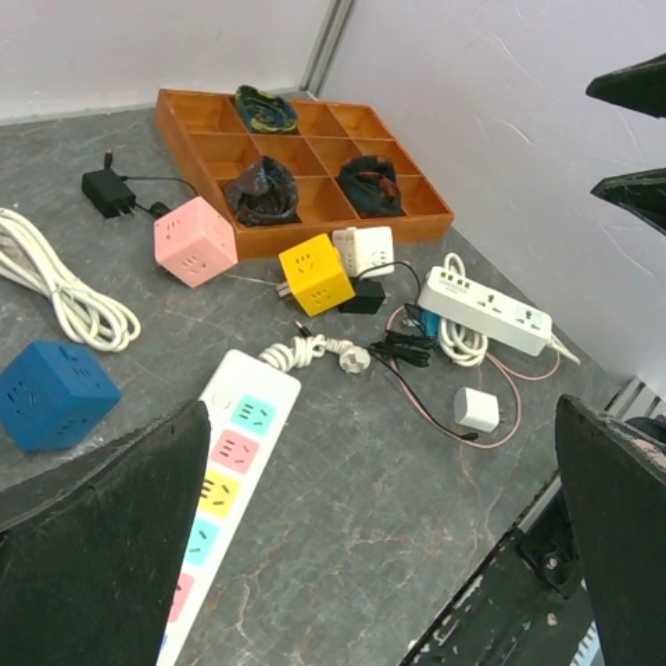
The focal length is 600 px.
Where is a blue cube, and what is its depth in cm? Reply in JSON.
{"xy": [52, 394], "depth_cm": 43.1}
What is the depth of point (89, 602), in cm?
8.9
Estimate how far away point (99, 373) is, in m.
0.48
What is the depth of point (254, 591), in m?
0.48
